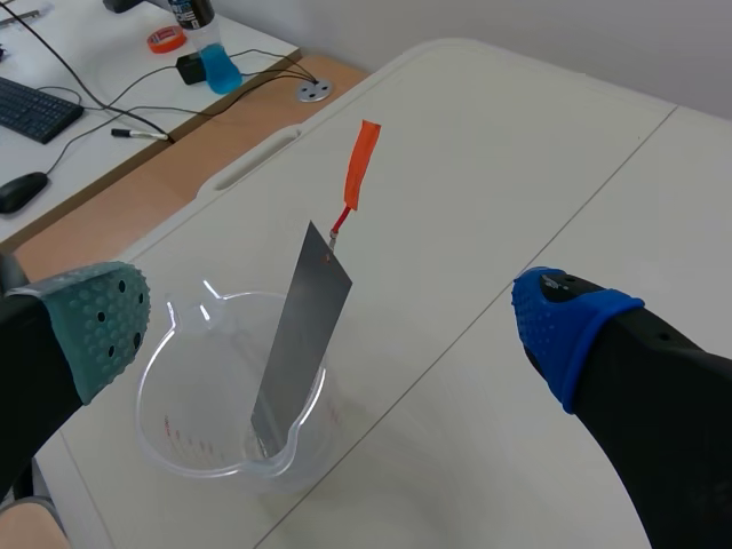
**From the camera, how far is pixel <625, 416>? Measure in centimeters. A rough figure will do.**
I'd say 8 cm.

**Verify: pixel <713, 367> has smaller depth from the camera than pixel <518, 342>. Yes or no?**
Yes.

**distance camera pixel <311, 509>
Measure in centimeters. A rough figure will do.**
About 25 cm.

